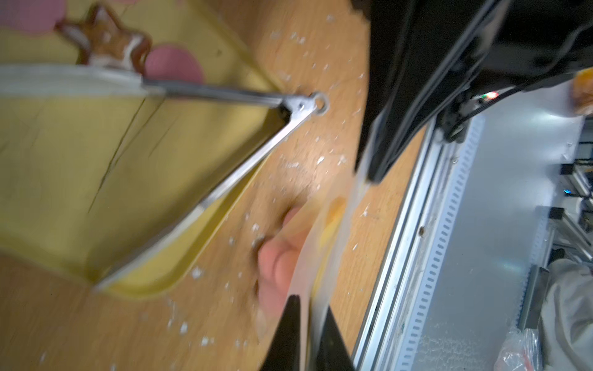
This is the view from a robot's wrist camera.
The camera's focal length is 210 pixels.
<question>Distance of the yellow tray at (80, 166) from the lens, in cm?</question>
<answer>Around 15.7 centimeters</answer>
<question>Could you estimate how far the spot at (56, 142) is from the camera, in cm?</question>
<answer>Around 15.1 centimeters</answer>
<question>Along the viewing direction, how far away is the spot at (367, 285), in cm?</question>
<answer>Around 30.0 centimeters</answer>
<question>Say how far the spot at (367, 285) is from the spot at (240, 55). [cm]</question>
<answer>Around 31.1 centimeters</answer>
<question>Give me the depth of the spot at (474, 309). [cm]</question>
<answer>Around 42.2 centimeters</answer>
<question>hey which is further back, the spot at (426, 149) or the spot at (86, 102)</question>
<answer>The spot at (426, 149)</answer>
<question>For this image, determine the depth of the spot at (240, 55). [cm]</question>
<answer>Around 20.0 centimeters</answer>
